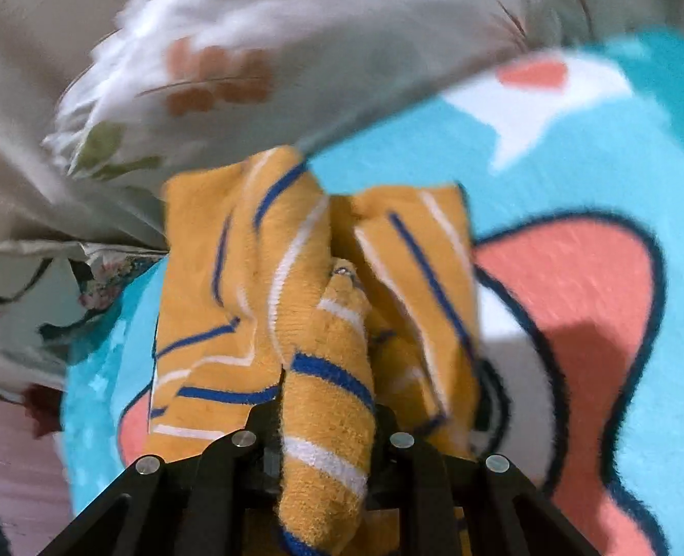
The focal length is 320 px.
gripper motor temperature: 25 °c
Question: The spot at pixel 448,208 or the spot at pixel 149,293: which one is nearer the camera?
Answer: spot at pixel 448,208

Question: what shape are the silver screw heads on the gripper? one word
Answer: round

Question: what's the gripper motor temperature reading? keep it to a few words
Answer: 25 °c

Question: Find the distance between the spot at pixel 560,409 and the camera. Give it in centimetres. Round it.
Answer: 11

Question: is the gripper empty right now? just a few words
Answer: no, it's holding cloth

Question: Checking: how far is the striped garment at 323,404 from my camera right now? Give it in centimetres. Round it.
Answer: 7

Question: If you measured from the camera, would the spot at pixel 379,133 or the spot at pixel 425,255 be closer?
Answer: spot at pixel 425,255

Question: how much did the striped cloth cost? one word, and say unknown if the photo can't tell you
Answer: unknown

